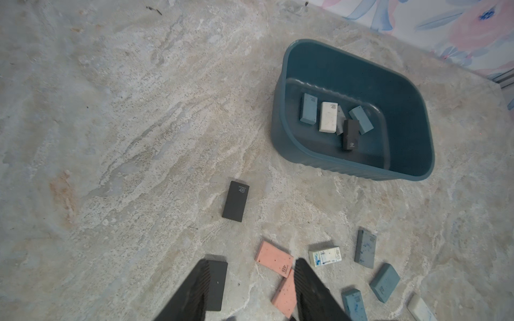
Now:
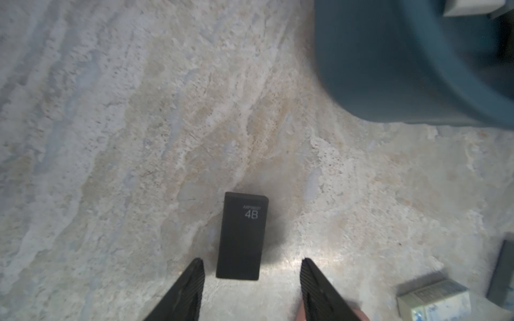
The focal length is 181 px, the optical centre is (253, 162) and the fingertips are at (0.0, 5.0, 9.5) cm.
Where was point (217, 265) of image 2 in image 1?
[222, 213]
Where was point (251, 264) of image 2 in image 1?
[238, 215]
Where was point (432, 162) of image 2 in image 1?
[320, 186]
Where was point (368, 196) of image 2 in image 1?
[293, 196]
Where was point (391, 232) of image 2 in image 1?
[304, 215]
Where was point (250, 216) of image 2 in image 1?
[241, 191]
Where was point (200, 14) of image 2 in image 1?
[230, 115]
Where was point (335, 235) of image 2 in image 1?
[278, 212]
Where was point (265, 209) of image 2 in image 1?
[247, 190]
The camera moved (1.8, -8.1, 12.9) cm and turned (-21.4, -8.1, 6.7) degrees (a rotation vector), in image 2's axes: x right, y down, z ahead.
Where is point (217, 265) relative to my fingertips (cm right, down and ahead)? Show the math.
In image 1: (222, 213)
Lens distortion: small
With the camera's turn undone = (222, 213) rotated by (21.4, 8.1, -6.7) degrees = (251, 146)
Disparity in y = 146 − 265 = -119 px
Pixels from centre = 146 − 162 = -16 px
Depth = (focal length × move down − pixels from centre × move ahead) ÷ disparity = (181 × (-8.1) − (-16) × 12.9) ÷ (-119) = (-1466.1 − (-206.4)) ÷ (-119) = -1259.7 ÷ (-119) = 10.6 cm
Right of the camera ≈ -2.1 cm
Down from the camera ≈ 5.6 cm
Offset = (right, down, depth) − fingertips = (-2.1, 5.6, 10.6) − (0.0, 5.0, 9.5) = (-2.1, 0.6, 1.1) cm
Is that point where the fingertips would close? maybe
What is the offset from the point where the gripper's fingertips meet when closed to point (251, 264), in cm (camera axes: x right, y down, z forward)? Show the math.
In image 1: (238, 215)
Lens distortion: small
With the camera's turn undone = (238, 215) rotated by (21.4, 8.1, -6.7) degrees = (266, 146)
Disparity in y = 146 − 264 = -118 px
Pixels from centre = 146 − 162 = -16 px
Depth = (focal length × move down − pixels from centre × move ahead) ÷ disparity = (181 × (-8.1) − (-16) × 12.9) ÷ (-118) = (-1466.1 − (-206.4)) ÷ (-118) = -1259.7 ÷ (-118) = 10.7 cm
Right of the camera ≈ -0.1 cm
Down from the camera ≈ 5.7 cm
Offset = (right, down, depth) − fingertips = (-0.1, 5.7, 10.7) − (0.0, 5.0, 9.5) = (-0.1, 0.7, 1.2) cm
Is that point where the fingertips would close? maybe
